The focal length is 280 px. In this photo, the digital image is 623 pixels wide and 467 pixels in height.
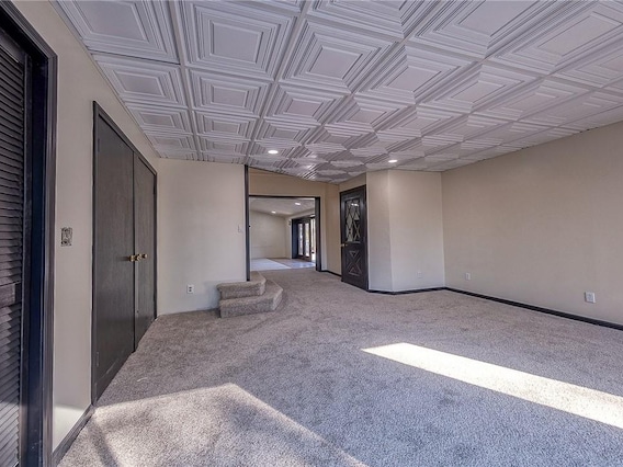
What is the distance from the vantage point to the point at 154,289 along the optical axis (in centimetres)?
396

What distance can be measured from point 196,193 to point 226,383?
3.08 metres

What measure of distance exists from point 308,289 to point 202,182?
9.51ft

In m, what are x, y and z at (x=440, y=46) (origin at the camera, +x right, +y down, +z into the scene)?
(0.85, -1.24, 1.85)

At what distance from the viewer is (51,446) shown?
1.38 meters

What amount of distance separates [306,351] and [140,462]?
1560 mm

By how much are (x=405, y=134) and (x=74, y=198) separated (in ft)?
10.6

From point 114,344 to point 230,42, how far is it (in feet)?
7.99

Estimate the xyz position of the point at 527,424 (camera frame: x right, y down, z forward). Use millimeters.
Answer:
(1269, 1124, 1630)

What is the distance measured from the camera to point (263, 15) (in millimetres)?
1597

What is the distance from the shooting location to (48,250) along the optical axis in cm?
137

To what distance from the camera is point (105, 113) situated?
84.7 inches

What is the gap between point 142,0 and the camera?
4.84ft

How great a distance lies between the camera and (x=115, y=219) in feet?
7.73

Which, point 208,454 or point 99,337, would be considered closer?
point 208,454

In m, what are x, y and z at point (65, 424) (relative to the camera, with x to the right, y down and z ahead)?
(-1.30, 1.01, 1.54)

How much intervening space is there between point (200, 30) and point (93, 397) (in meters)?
2.42

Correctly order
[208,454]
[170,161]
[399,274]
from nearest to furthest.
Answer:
[208,454], [170,161], [399,274]

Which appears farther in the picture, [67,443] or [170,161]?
[170,161]

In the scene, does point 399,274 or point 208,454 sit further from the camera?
point 399,274

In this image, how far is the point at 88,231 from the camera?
1.86 m

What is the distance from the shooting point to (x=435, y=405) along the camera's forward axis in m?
1.85

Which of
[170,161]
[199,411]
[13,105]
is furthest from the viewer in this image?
[170,161]
